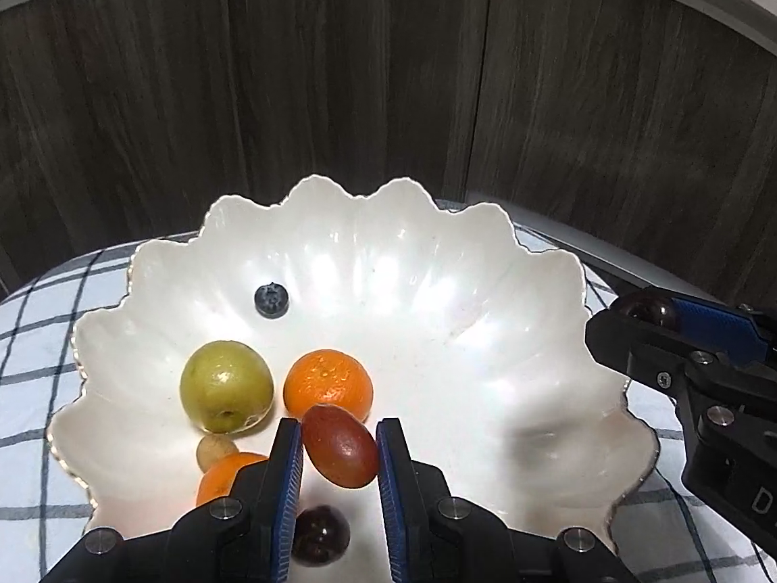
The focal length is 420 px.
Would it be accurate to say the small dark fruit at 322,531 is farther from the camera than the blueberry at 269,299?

no

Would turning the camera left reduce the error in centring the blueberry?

yes

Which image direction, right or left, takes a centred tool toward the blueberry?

left

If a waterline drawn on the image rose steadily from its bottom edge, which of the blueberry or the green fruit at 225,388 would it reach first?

the green fruit

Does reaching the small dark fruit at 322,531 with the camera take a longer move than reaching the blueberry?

no

